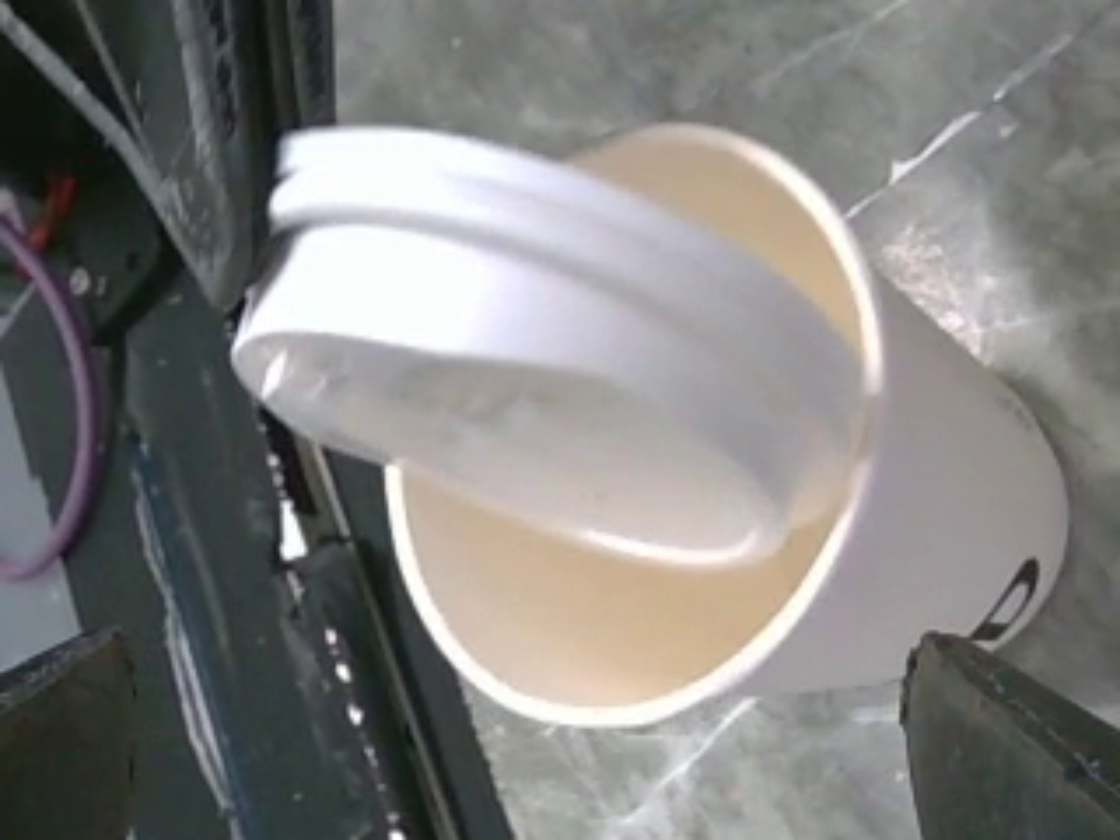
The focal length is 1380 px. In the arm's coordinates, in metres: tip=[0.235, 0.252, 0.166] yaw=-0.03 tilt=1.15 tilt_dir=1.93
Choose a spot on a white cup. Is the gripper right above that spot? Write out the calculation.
White cup: at (946, 533)
Spot straight below the gripper: (758, 666)
Error right in the picture ≈ 0.011 m
Error up in the picture ≈ 0.019 m
Picture right, in the arm's axes = (cos(yaw), sin(yaw)) = (cos(-0.03), sin(-0.03)) = (1.000, -0.030)
Picture up, in the arm's axes = (-sin(yaw), cos(yaw)) = (0.030, 1.000)
Move = error right × picture right + error up × picture up = 0.011 × (1.000, -0.030) + 0.019 × (0.030, 1.000) = (0.012, 0.019) m
New position = tip + move = (0.235, 0.252) + (0.012, 0.019) = (0.247, 0.271) m
Length of the move = √(0.012² + 0.019²) = 0.022 m
Lined up (within 0.02 m)? 0.022 ≥ 0.02, so no
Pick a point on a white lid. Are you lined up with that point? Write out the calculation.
White lid: at (495, 323)
Spot straight below the gripper: (758, 666)
Error right in the picture ≈ 0.000 m
Error up in the picture ≈ 0.037 m
Picture right, in the arm's axes = (cos(yaw), sin(yaw)) = (cos(-0.03), sin(-0.03)) = (1.000, -0.030)
Picture up, in the arm's axes = (-sin(yaw), cos(yaw)) = (0.030, 1.000)
Move = error right × picture right + error up × picture up = 0.000 × (1.000, -0.030) + 0.037 × (0.030, 1.000) = (0.001, 0.037) m
New position = tip + move = (0.235, 0.252) + (0.001, 0.037) = (0.236, 0.289) m
Length of the move = √(0.001² + 0.037²) = 0.037 m
Lined up (within 0.02 m)? 0.037 ≥ 0.02, so no
